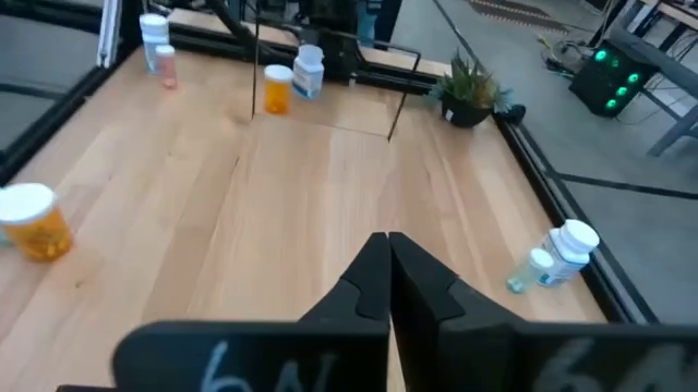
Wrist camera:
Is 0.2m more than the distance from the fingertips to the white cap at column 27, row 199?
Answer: no
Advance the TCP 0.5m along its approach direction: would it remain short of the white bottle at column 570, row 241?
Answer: no
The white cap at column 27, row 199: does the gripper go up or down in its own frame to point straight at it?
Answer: down
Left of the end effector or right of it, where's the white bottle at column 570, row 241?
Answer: right
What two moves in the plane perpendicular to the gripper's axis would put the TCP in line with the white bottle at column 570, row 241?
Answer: 0.249m right / 0.142m down
